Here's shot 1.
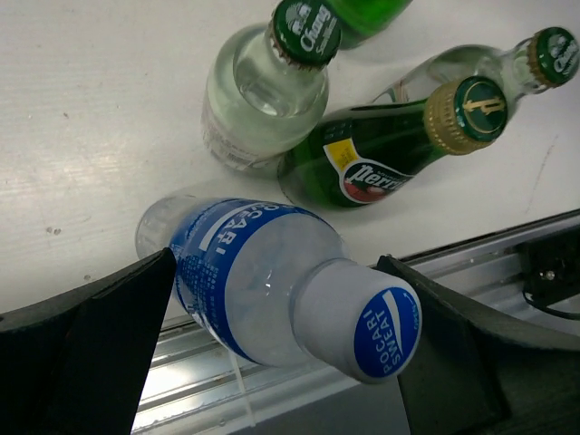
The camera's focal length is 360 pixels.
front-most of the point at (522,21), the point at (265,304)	the point at (265,304)
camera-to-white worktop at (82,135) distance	10.1 in
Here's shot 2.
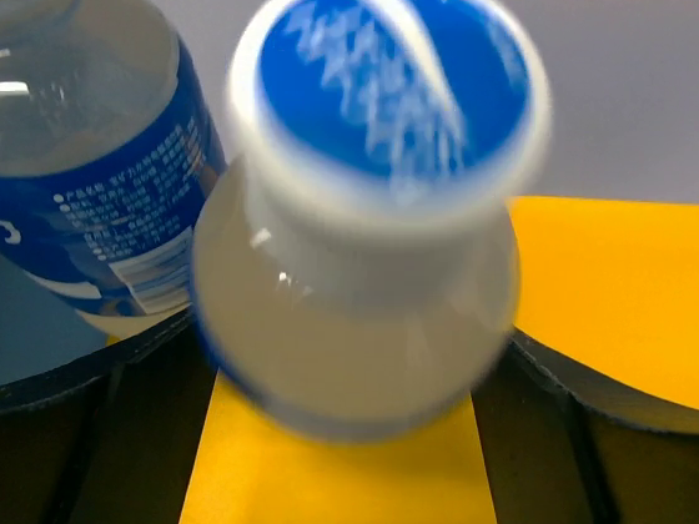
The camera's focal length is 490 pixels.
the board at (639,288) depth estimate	10.6 in
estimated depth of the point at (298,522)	8.4 in
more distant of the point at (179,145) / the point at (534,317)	the point at (534,317)
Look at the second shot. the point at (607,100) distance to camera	15.4 in
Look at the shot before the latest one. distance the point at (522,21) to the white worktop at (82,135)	17.4 in
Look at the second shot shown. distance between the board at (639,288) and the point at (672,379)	2.0 in
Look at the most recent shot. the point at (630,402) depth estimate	3.0 in
